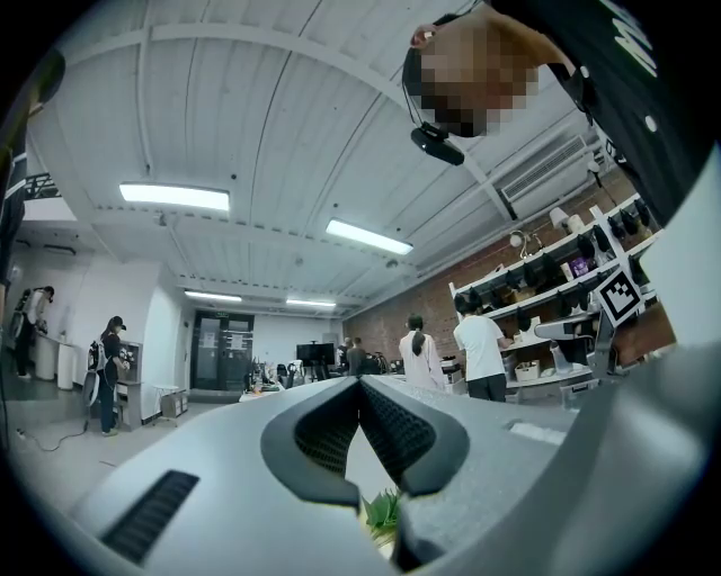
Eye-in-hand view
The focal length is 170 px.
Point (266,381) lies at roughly 262 cm from the camera.
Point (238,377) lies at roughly 398 cm from the camera.
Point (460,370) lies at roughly 227 cm from the camera.
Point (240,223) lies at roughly 193 cm from the camera.
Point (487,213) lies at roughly 213 cm from the camera.
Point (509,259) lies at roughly 206 cm from the camera.
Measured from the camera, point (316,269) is 333 cm away.
